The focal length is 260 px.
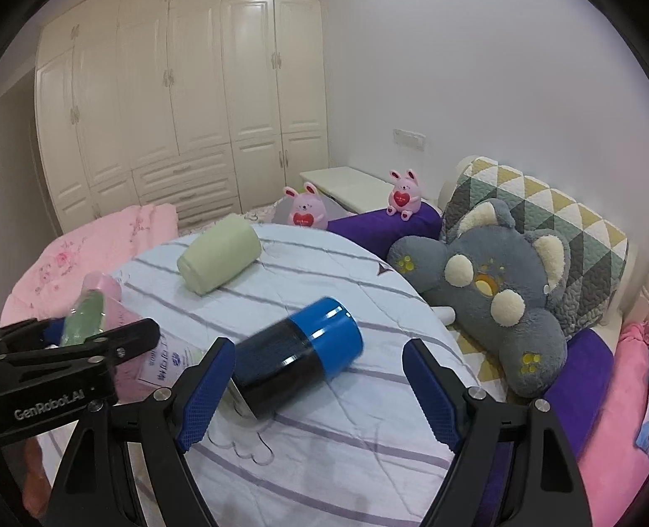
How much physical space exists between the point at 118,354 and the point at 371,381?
195 millimetres

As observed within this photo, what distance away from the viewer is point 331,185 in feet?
4.769

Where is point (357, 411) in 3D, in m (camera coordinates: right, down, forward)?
(0.028, 0.121, 0.185)

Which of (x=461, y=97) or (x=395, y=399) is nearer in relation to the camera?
(x=395, y=399)

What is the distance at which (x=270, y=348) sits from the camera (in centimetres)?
17.7

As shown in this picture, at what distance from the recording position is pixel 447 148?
1006 mm

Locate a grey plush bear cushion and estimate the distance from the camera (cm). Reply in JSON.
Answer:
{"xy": [498, 289], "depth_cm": 54.6}

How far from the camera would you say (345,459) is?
0.151m

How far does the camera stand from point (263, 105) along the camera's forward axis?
5.323 ft

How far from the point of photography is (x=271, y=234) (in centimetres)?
44.2

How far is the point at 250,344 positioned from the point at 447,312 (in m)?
0.620

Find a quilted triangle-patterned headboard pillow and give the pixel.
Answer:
[564,222]

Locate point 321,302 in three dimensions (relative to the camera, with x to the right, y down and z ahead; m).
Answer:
(-0.002, 0.033, 0.219)

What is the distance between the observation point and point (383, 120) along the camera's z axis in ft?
4.332

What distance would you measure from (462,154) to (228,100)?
156.1cm

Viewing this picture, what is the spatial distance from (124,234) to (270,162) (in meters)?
1.273

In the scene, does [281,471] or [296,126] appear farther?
[296,126]

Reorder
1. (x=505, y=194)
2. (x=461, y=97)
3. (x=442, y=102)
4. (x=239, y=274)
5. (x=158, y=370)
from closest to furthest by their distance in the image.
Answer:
(x=158, y=370)
(x=239, y=274)
(x=505, y=194)
(x=461, y=97)
(x=442, y=102)

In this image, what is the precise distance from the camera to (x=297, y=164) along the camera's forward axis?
1991mm
